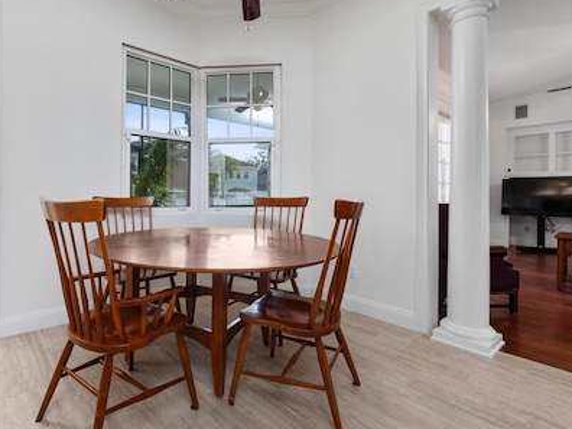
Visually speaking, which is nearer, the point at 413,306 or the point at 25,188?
the point at 25,188

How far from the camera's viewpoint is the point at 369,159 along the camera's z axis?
3025mm

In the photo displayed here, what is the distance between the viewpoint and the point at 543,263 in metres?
6.00

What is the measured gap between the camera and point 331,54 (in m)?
3.23

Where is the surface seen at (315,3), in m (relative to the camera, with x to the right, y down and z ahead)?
(0.24, -2.04, 3.25)

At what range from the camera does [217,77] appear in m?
3.48

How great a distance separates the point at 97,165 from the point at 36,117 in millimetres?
568

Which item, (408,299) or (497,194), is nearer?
(408,299)

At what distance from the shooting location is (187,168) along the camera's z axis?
3.45 meters

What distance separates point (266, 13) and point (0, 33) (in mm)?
2328

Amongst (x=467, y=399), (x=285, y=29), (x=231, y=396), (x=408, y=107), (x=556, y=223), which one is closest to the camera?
(x=231, y=396)

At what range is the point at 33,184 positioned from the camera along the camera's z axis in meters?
2.19

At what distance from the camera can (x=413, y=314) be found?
284 centimetres

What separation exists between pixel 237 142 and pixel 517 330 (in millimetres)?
2812

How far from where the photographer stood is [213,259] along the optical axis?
1491mm

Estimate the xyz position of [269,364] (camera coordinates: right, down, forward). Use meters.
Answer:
(-0.14, 0.89, 2.11)

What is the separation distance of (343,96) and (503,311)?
7.84 ft

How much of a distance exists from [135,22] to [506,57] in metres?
4.61

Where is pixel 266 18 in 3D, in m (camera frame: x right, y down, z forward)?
(-0.24, -1.98, 3.31)

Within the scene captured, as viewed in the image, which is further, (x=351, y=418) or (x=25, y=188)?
(x=25, y=188)

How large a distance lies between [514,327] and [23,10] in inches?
175

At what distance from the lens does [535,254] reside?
688cm

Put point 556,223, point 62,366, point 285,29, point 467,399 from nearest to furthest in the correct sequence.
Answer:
point 62,366 < point 467,399 < point 285,29 < point 556,223
